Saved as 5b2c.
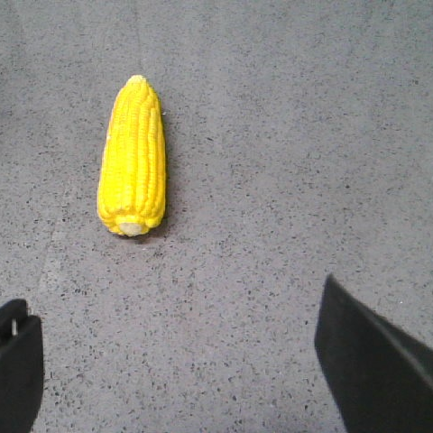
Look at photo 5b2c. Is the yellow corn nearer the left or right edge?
left

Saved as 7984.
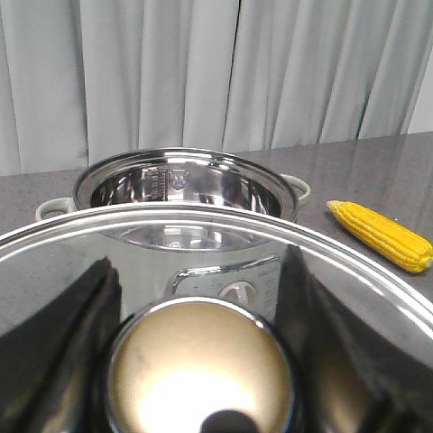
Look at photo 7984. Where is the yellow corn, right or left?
right

